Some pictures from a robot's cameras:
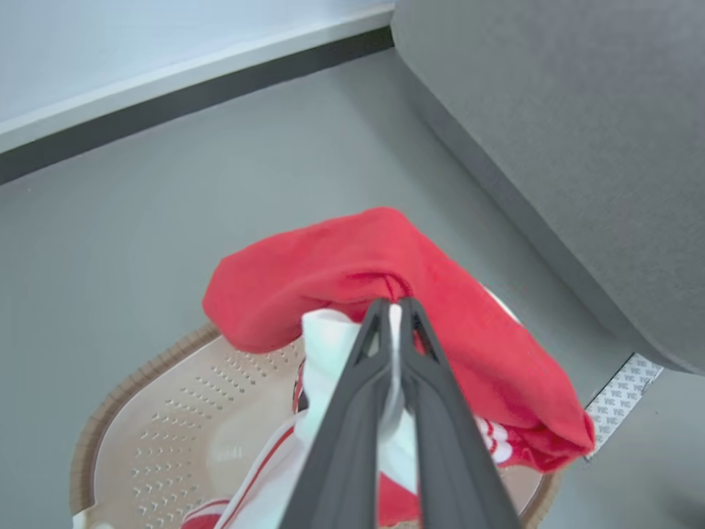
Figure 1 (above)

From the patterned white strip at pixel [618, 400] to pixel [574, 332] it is 9.9 cm.
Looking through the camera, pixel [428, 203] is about 50.9 cm away.
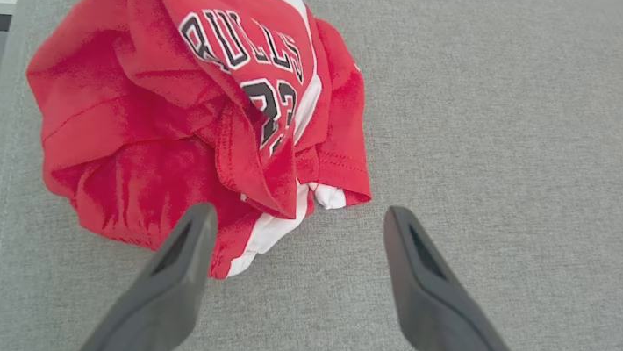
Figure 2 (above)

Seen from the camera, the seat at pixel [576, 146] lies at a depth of 26.5 cm.
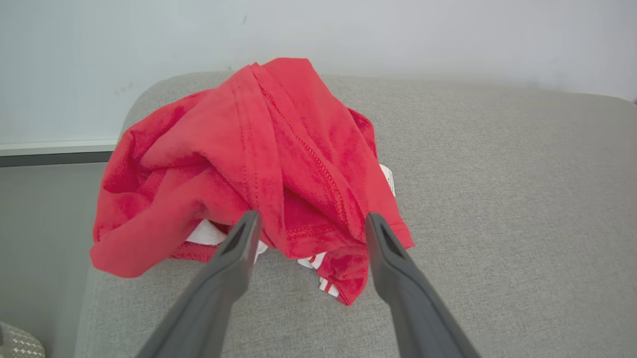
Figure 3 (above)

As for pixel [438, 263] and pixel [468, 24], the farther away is pixel [468, 24].
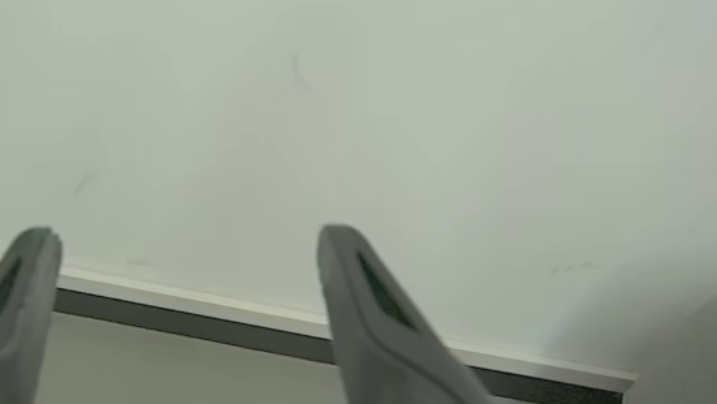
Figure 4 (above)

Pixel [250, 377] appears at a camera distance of 76.9 cm.
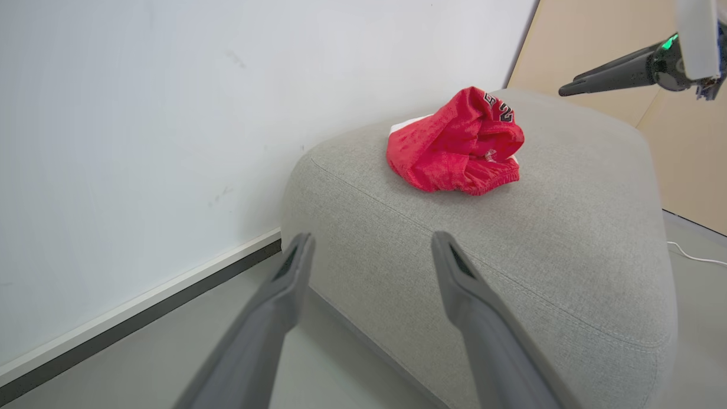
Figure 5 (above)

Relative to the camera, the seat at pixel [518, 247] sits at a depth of 32.0 cm.
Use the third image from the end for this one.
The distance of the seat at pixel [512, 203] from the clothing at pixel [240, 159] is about 25.9 cm.
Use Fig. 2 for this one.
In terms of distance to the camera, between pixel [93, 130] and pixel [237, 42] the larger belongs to pixel [93, 130].
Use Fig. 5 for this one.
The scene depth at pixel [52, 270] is 36.6 cm.
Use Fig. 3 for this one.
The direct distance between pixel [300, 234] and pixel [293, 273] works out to 6.9 cm.
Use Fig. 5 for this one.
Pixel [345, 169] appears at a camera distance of 42.7 cm.
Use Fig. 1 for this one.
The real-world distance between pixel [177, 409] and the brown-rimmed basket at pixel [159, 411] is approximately 1.6 cm.
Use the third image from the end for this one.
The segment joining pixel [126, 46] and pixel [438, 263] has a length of 54.2 cm.
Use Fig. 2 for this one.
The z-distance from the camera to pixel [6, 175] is 20.8 cm.
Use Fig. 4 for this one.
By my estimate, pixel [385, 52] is 64.7 cm from the camera.
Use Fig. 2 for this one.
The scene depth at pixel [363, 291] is 21.5 cm.
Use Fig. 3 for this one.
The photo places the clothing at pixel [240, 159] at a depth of 13.3 cm.
